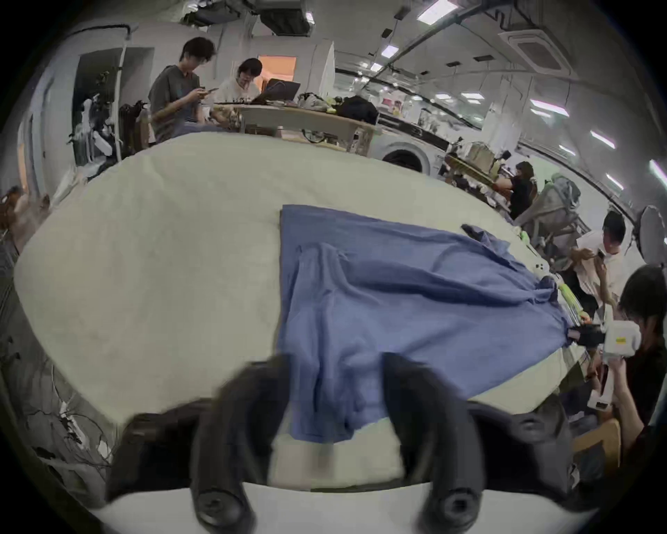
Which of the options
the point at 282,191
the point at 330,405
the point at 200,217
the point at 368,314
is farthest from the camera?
the point at 282,191

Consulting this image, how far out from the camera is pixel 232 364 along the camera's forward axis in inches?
5.04

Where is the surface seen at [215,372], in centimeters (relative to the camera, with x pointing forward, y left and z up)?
(12.0, 9.0, -8.0)

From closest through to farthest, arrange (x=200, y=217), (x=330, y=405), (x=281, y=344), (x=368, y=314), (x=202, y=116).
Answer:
(x=330, y=405) → (x=281, y=344) → (x=368, y=314) → (x=200, y=217) → (x=202, y=116)

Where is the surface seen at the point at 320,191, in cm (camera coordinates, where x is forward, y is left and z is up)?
(38.5, 2.7, 15.6)

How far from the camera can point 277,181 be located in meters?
0.373

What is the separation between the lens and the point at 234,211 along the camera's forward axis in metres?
0.263

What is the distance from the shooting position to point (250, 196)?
0.304 meters

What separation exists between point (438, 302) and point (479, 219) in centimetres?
66.3

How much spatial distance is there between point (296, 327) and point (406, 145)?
146.4 cm

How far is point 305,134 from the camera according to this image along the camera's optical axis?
1.442m

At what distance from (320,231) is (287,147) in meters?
0.620

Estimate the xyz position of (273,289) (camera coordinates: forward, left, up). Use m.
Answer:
(0.188, 0.059, -0.021)

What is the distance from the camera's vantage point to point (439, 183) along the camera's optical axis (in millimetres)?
962

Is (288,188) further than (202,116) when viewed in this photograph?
No

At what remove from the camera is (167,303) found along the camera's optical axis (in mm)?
141

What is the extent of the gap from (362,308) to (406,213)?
312 mm

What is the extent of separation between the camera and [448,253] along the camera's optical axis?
1.001 ft

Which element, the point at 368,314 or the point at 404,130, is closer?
the point at 368,314

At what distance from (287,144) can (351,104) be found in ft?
2.077

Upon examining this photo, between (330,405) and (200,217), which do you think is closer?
(330,405)

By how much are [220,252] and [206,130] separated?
125.8cm

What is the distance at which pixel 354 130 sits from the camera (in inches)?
40.27
